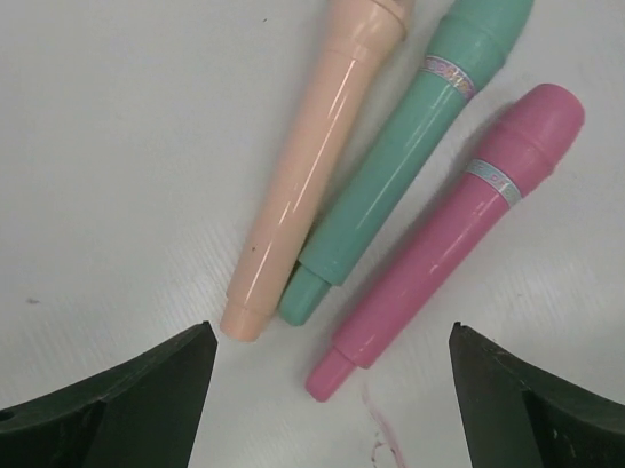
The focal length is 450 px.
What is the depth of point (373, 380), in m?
0.301
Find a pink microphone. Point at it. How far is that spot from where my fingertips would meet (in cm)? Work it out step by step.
Where the fingertips would meet: pixel (331, 336), depth ≈ 14.9 cm
Pink microphone: pixel (524, 145), depth ≈ 25.2 cm
Forward = object depth - fingertip depth = 25.2 - 14.9 = 10.3 cm
Right of the fingertips ≈ 10.5 cm
Down from the fingertips ≈ -9.5 cm
Total distance = sqrt(forward^2 + right^2 + down^2) = sqrt(10.3^2 + 10.5^2 + (-9.5)^2) = 17.5 cm
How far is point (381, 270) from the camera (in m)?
0.293
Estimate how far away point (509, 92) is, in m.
0.288
